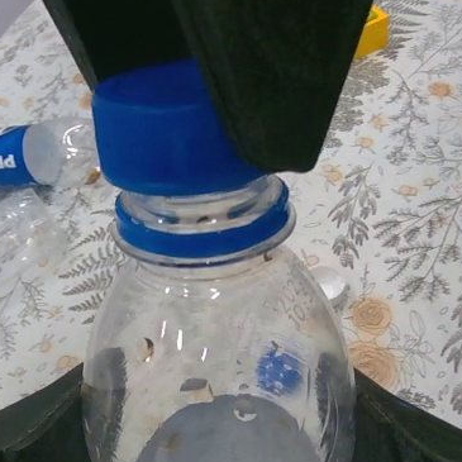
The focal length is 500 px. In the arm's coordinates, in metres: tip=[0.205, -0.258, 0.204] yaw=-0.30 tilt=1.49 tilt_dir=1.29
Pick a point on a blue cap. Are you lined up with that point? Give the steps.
Blue cap: at (165, 144)
Going straight down, the gripper lands at: (222, 362)
Gap right in the image ≈ 0.013 m, after correcting for the viewing angle (in raw pixels, the point is left of the landing spot)
Gap up in the image ≈ -0.016 m, after correcting for the viewing angle (in raw pixels, the point is above the landing spot)
Image right, in the arm's axes = (cos(yaw), sin(yaw)) = (cos(-0.30), sin(-0.30)) = (0.955, -0.296)
Image up, in the arm's axes = (-sin(yaw), cos(yaw)) = (0.296, 0.955)
Move = gap right · image right + gap up · image up = 0.013 · (0.955, -0.296) + (-0.016) · (0.296, 0.955) = (0.008, -0.019) m
Target = tip + move = (0.205, -0.258) + (0.008, -0.019) = (0.213, -0.277) m
Distance to move = √(0.008² + (-0.019)²) = 0.021 m
Lined up (within 0.02 m)? 0.021 ≥ 0.02, so no
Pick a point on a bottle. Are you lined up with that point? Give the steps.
Bottle: at (52, 152)
Going straight down, the gripper lands at: (222, 362)
Gap right in the image ≈ -0.199 m
Gap up in the image ≈ 0.316 m
Image right, in the arm's axes = (cos(yaw), sin(yaw)) = (cos(-0.30), sin(-0.30)) = (0.955, -0.296)
Image up, in the arm's axes = (-sin(yaw), cos(yaw)) = (0.296, 0.955)
Move = gap right · image right + gap up · image up = -0.199 · (0.955, -0.296) + 0.316 · (0.296, 0.955) = (-0.097, 0.361) m
Target = tip + move = (0.205, -0.258) + (-0.097, 0.361) = (0.108, 0.103) m
Distance to move = √((-0.097)² + 0.361²) = 0.374 m
Lined up (within 0.02 m)? 0.374 ≥ 0.02, so no
